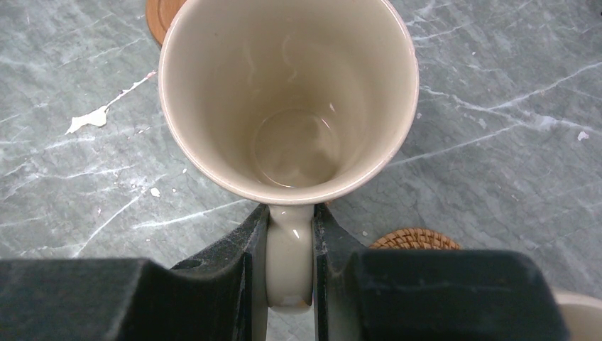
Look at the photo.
What distance is the surface at (350, 130) from the camera at? Measure in m. Just the number.
=> 0.176
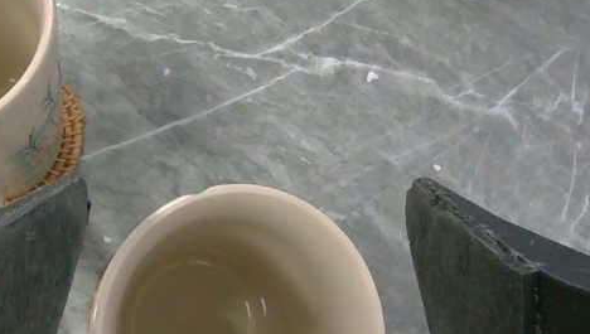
What distance is the surface at (149, 222) from the camera at? Measure in m. Just the number.
=> 0.171
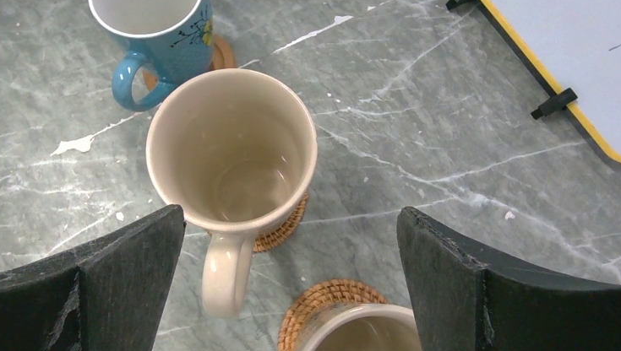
What distance is the surface at (251, 335) from the camera at? Measure in m. Just the number.
=> 0.307
